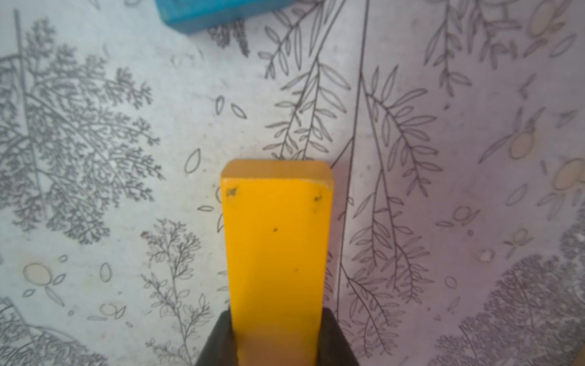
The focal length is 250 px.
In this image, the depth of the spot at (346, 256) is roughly 9.4 cm.
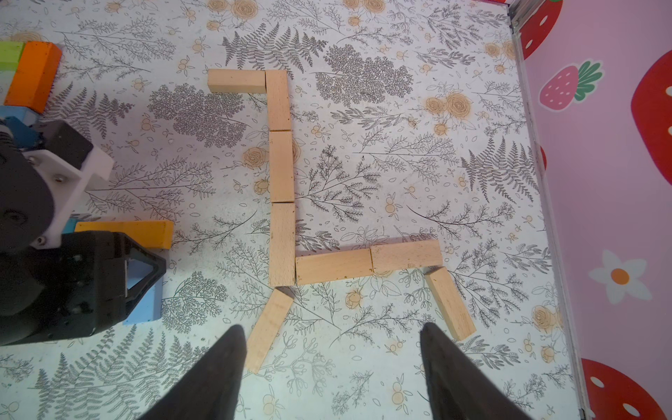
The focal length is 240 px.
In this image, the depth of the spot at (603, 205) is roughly 32.4 cm.
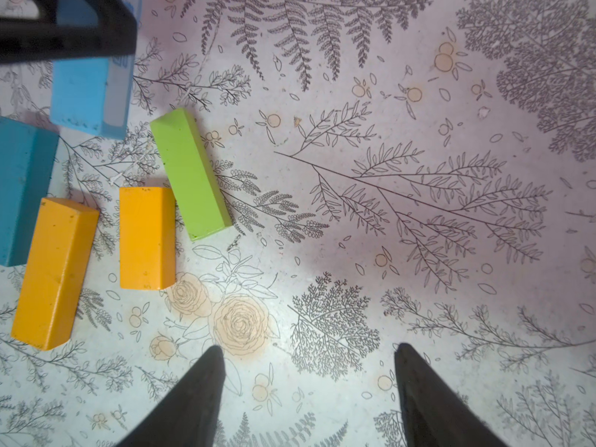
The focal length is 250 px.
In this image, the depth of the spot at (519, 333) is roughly 14.6 cm.
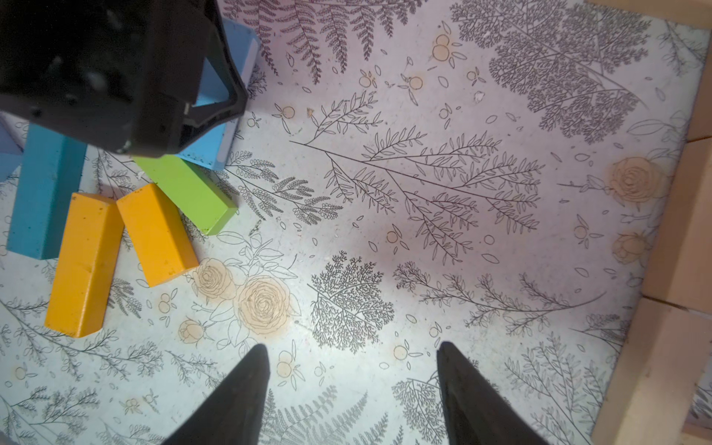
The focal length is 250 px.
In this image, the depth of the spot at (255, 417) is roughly 8.4 cm.
